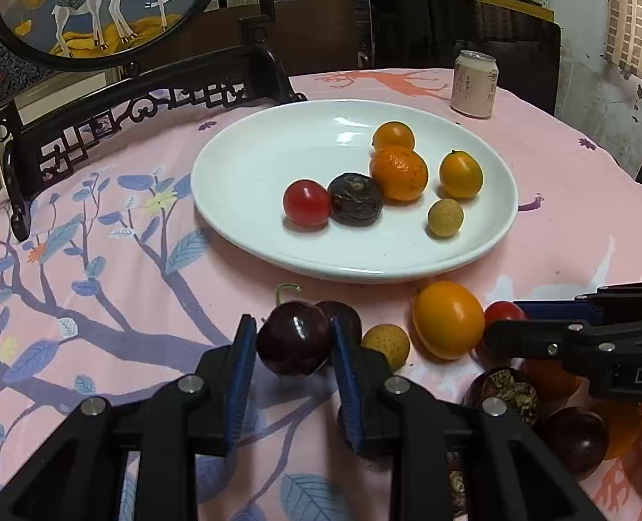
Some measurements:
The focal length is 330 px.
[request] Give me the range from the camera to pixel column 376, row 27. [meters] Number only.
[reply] 0.879
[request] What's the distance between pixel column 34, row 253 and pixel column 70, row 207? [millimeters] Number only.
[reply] 67
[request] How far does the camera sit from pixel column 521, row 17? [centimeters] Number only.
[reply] 113.6
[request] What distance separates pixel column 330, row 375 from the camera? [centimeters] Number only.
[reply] 15.7
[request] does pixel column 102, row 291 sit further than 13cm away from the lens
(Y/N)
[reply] Y
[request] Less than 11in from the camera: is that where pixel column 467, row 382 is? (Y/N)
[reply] Y
